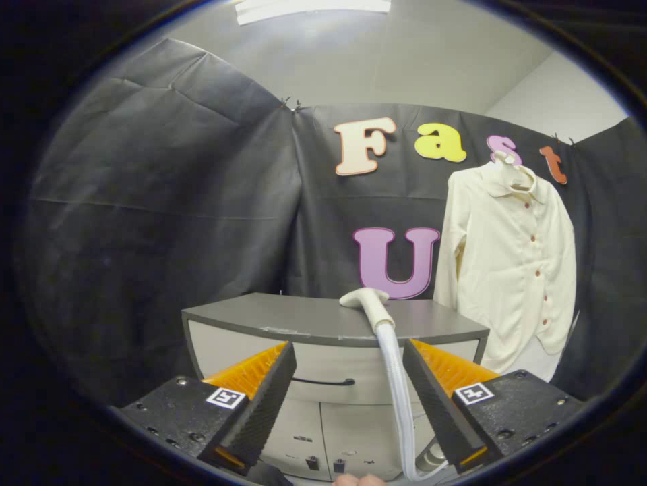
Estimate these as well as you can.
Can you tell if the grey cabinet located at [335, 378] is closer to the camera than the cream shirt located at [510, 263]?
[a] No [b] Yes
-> [b] Yes
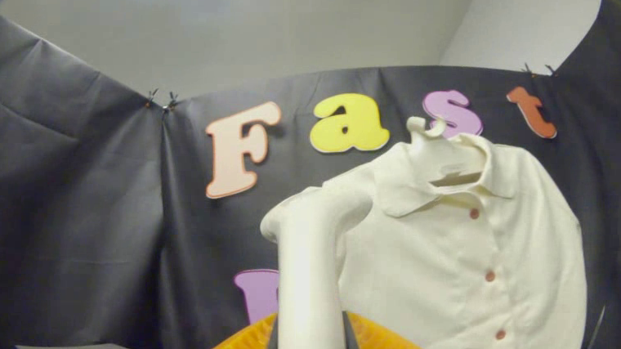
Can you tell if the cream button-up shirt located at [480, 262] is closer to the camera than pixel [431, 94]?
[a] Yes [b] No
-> [a] Yes
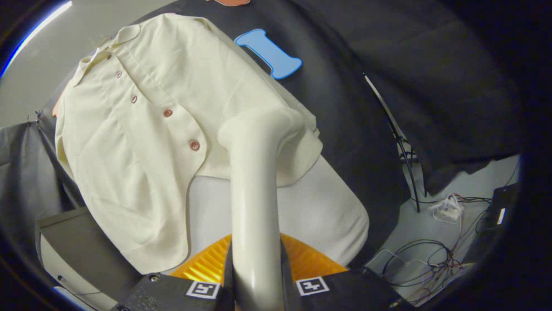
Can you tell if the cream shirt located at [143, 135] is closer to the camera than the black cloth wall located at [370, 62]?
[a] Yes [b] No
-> [a] Yes
